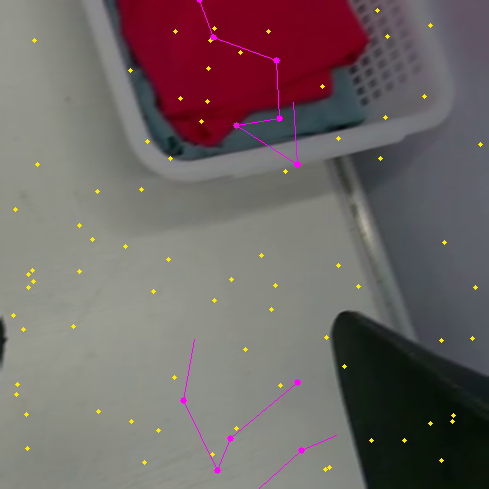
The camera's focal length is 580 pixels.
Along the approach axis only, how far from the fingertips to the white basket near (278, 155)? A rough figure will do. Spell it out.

Twenty-three centimetres

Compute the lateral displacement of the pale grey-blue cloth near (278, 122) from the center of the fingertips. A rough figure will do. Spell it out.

Nine centimetres right

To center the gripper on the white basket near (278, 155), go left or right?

Right

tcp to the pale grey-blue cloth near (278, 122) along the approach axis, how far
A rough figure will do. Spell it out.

Thirty-two centimetres

